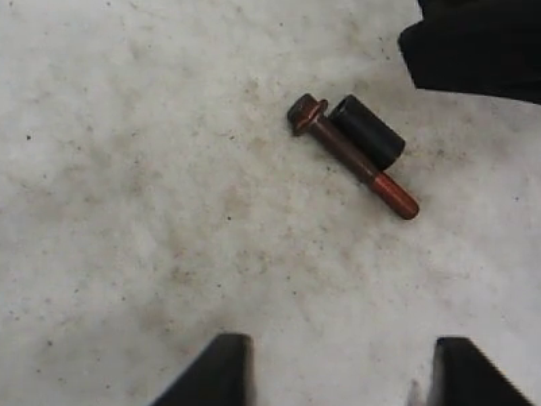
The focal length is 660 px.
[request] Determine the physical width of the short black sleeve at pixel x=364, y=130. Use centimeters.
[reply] 1.6 centimeters
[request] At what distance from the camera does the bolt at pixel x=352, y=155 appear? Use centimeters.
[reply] 28.6 centimeters
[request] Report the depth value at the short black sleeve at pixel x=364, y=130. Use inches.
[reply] 11.3 inches
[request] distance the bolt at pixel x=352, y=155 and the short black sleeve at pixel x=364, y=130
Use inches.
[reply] 0.5 inches
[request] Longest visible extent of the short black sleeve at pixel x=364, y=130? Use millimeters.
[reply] 35 millimeters
